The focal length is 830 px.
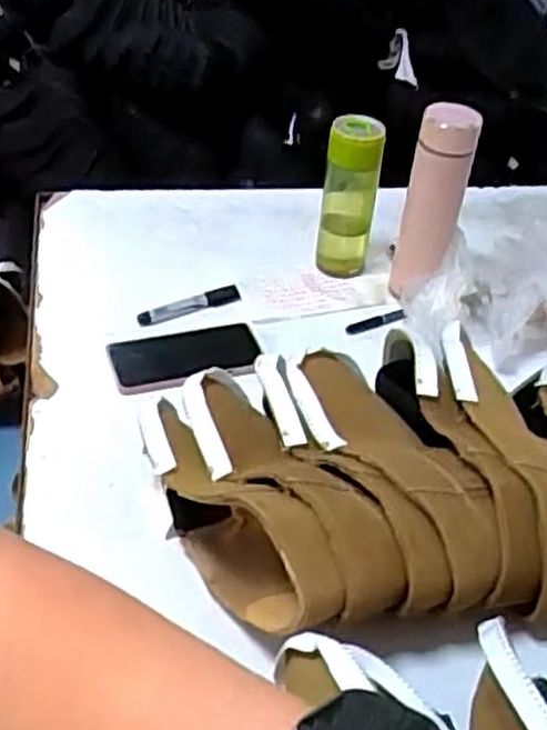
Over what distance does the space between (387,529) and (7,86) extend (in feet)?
5.843

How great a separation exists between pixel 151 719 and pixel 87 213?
3.193 feet

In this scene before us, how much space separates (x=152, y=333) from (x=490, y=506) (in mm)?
475

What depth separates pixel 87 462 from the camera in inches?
31.27

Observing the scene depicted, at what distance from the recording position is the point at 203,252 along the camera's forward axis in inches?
43.67

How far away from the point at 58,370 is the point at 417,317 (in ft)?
1.325

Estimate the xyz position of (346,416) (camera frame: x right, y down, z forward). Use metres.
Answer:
(0.064, 0.045, 0.720)

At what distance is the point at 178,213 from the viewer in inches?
46.01

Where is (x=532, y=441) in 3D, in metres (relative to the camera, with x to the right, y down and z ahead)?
(0.225, 0.066, 0.707)

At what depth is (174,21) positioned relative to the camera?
220.3 centimetres

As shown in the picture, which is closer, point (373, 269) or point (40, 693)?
point (40, 693)

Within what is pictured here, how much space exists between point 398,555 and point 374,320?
46.3 centimetres

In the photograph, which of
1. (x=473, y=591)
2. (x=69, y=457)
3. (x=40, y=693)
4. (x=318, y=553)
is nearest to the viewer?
(x=40, y=693)

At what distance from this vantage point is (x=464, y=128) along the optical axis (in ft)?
3.033

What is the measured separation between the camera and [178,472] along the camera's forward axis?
65.7 centimetres

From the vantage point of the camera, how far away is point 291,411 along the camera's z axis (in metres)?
0.710

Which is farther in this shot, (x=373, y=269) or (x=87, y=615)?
(x=373, y=269)

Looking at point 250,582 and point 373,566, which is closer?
point 373,566

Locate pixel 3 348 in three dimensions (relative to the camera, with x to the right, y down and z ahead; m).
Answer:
(-0.579, -0.034, 1.808)

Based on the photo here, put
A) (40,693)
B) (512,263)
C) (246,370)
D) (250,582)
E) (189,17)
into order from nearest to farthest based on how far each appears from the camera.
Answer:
(40,693) < (250,582) < (246,370) < (512,263) < (189,17)

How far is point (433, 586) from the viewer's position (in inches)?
23.81

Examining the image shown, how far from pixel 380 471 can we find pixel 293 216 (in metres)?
0.642

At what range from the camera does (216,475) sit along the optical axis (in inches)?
25.99
